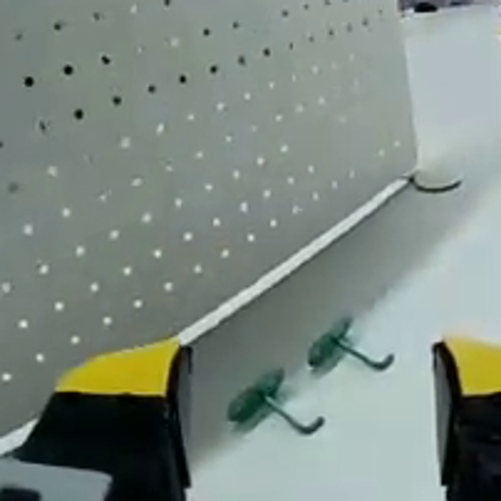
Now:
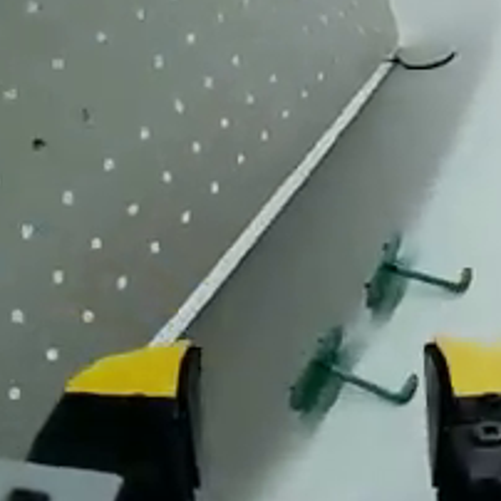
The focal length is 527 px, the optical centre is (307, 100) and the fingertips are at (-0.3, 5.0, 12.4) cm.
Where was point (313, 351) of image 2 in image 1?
[255, 381]
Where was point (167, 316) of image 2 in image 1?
[159, 339]
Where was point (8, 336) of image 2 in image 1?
[14, 335]
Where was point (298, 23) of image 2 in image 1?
[321, 142]
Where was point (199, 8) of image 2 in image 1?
[239, 118]
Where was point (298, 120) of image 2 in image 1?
[306, 216]
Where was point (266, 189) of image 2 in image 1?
[263, 266]
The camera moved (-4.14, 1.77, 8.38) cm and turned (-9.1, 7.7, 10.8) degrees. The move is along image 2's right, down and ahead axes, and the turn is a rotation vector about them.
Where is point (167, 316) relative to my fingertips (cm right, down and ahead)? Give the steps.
Match in image 1: (159, 339)
Lens distortion: too large to triangulate
Depth by eye ≈ 24.9 cm
Right of the camera ≈ -7.2 cm
Down from the camera ≈ 11.1 cm
Offset = (right, down, depth) - fingertips = (-7.2, 11.1, 24.9) - (-0.3, 5.0, 12.4) = (-6.9, 6.1, 12.5) cm
Would the fingertips close on that exact spot? no
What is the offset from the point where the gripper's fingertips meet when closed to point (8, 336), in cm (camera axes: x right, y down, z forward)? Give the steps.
Match in image 1: (14, 335)
Lens distortion: too large to triangulate
Depth by eye ≈ 17.3 cm
Right of the camera ≈ -12.2 cm
Down from the camera ≈ 9.6 cm
Offset = (right, down, depth) - fingertips = (-12.2, 9.6, 17.3) - (-0.3, 5.0, 12.4) = (-11.9, 4.6, 4.9) cm
Would the fingertips close on that exact spot? no
